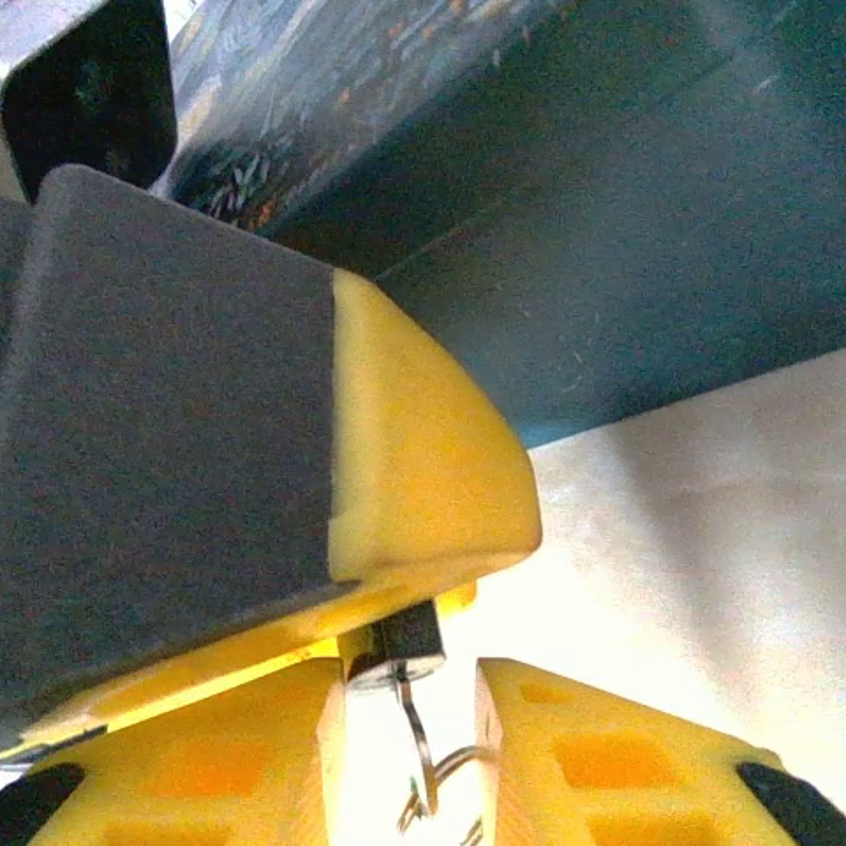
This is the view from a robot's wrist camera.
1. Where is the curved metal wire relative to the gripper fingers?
The curved metal wire is between the two gripper fingers.
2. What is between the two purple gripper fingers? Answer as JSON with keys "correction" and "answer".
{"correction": "The gripper fingers are yellow, not purple.", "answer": "bent metal wire"}
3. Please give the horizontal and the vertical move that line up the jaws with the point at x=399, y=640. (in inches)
Left 0.1 in and up 0.4 in.
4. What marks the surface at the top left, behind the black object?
Painterly streaks and small dabs
